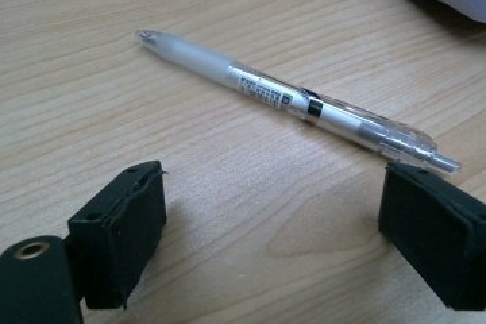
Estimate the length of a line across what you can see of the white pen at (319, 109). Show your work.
Real span ≈ 14.8 cm
Edges: (141, 38), (458, 165)
Apparent span = √((458 - 141)² + (165 - 38)²) = 341 px
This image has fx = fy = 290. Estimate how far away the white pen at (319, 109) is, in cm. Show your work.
Depth = focal length · real span / apparent span = 290 · 14.8 / 341 = 12.6 cm
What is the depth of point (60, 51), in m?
0.146
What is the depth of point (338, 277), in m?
0.097
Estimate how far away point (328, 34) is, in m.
0.153
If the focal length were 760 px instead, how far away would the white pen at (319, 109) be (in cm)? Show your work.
Depth = focal length · real span / apparent span = 760 · 14.8 / 341 = 33.0 cm
